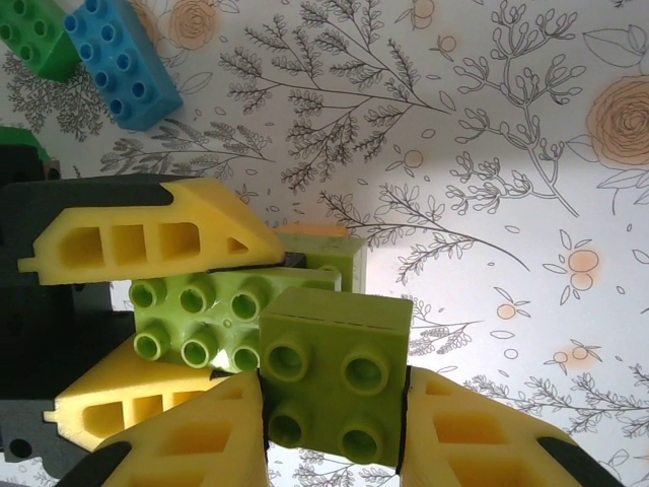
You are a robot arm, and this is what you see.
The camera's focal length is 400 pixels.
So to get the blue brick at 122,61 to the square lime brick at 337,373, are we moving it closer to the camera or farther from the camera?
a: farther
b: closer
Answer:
b
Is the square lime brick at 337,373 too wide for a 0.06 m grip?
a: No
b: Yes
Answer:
a
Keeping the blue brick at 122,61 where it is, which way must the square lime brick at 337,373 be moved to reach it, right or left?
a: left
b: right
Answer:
a
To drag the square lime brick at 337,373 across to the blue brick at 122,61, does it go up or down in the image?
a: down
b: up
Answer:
b
